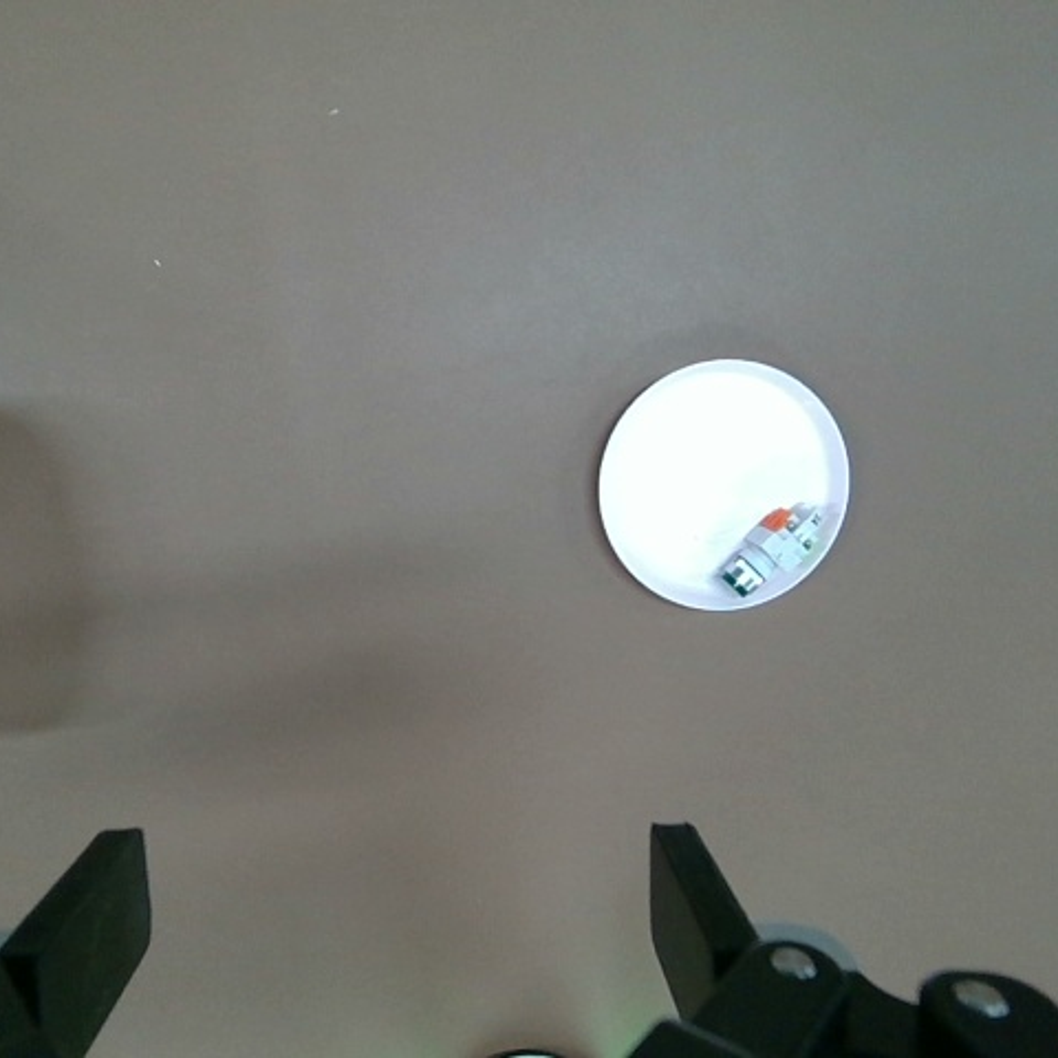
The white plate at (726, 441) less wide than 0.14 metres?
no

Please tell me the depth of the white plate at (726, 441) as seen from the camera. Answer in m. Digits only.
0.631

